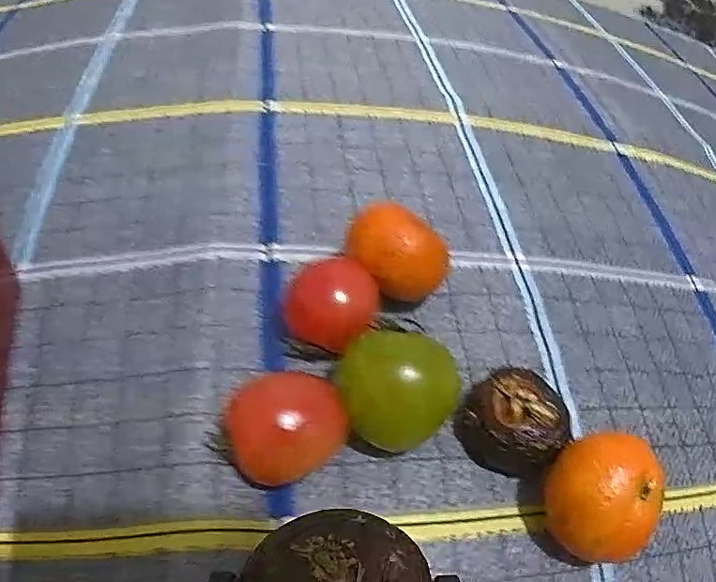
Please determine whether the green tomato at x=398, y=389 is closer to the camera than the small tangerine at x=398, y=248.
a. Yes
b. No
a.
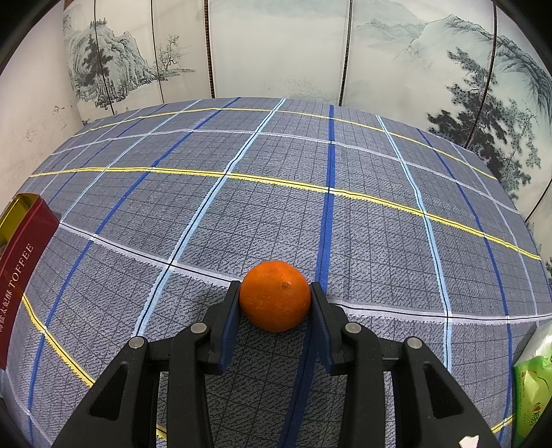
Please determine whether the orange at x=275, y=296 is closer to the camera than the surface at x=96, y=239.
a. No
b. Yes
b.
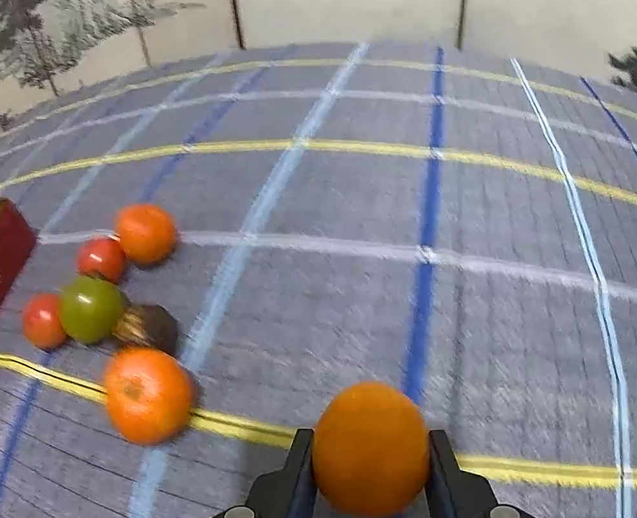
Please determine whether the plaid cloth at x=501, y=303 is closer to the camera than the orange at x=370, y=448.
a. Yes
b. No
b.
